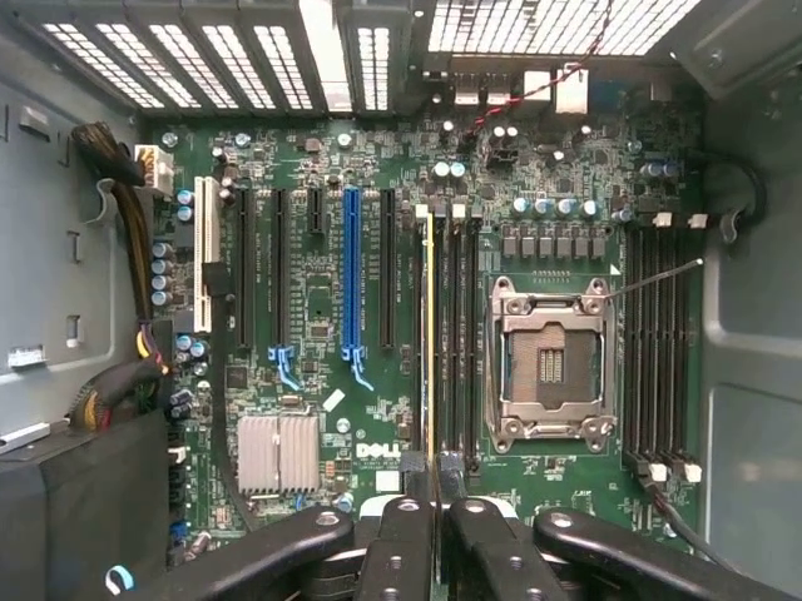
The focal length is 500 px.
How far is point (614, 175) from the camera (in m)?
0.29
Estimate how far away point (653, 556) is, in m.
0.09
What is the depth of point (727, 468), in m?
0.27
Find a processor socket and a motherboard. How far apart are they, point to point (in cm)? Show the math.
Processor socket: pixel (549, 359), depth ≈ 28.9 cm
Motherboard: pixel (366, 294), depth ≈ 28.8 cm
Gap across the image ≈ 11.4 cm
Depth gap = 28.9 − 28.8 = 0.1 cm
Straight-line distance = √(gap across the image² + depth gap²) = √(11.4² + 0.1²) = 11.4 cm
